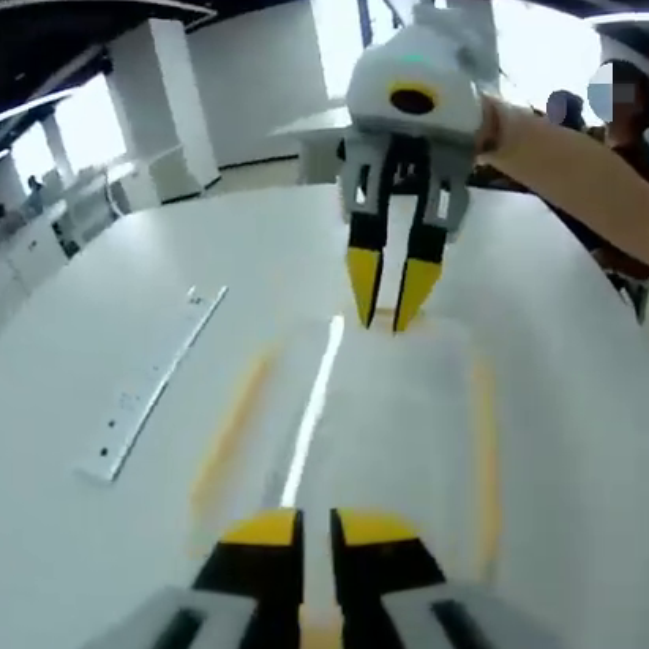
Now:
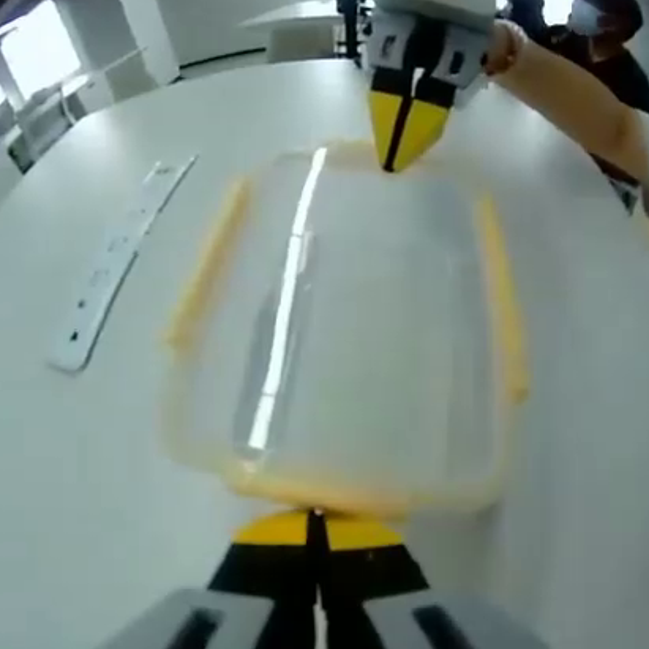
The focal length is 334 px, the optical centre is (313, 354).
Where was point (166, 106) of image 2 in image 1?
[203, 222]
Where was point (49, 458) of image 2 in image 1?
[71, 553]
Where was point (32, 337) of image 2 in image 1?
[63, 438]
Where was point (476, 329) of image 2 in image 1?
[472, 483]
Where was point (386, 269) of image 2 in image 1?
[392, 427]
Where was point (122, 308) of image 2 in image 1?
[150, 437]
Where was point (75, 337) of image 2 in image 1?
[104, 452]
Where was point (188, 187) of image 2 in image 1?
[218, 323]
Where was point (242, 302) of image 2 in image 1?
[260, 452]
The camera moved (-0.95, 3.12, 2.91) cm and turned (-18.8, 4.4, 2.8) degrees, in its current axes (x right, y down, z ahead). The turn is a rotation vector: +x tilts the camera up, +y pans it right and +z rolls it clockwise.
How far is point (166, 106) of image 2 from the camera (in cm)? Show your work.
In image 1: (203, 222)
Lens distortion: too large to triangulate
Depth by eye ≈ 47.7 cm
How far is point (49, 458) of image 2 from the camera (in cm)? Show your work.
In image 1: (71, 553)
Lens distortion: too large to triangulate
Depth by eye ≈ 19.2 cm
